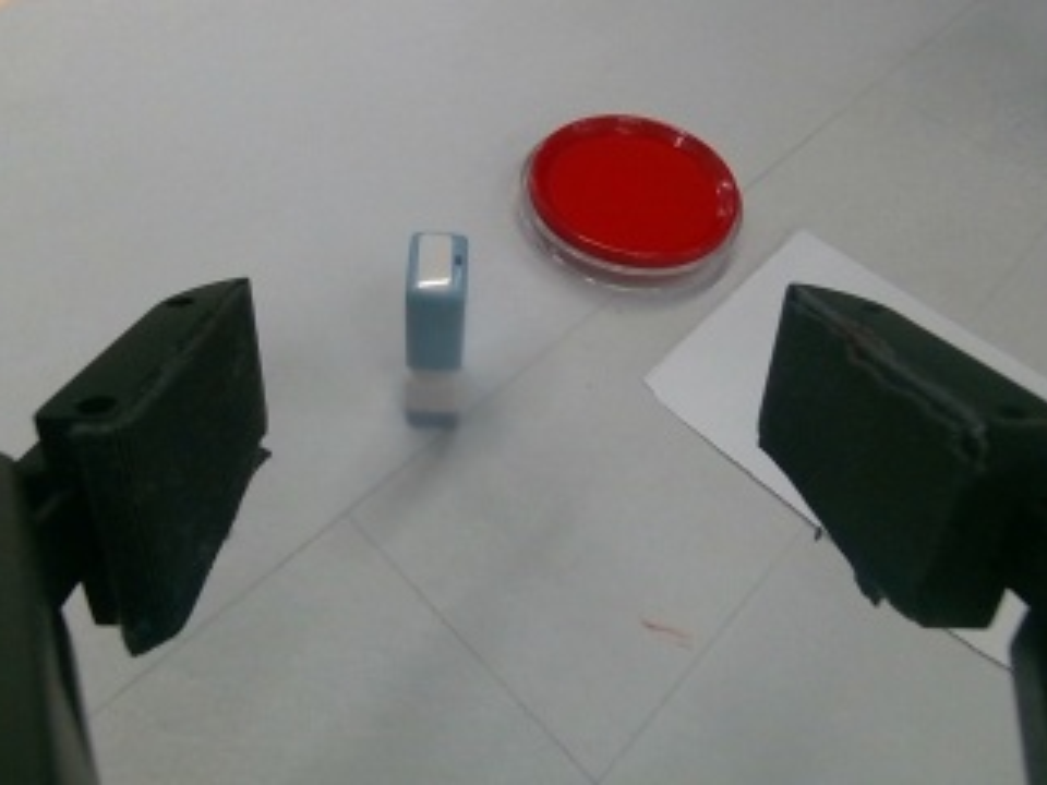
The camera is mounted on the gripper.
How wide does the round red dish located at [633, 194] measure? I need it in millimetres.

around 76 millimetres

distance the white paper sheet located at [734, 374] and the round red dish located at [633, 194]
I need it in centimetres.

around 7.5 centimetres

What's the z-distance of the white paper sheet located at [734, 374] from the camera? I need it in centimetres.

around 22.9 centimetres

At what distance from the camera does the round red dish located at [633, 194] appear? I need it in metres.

around 0.254 metres

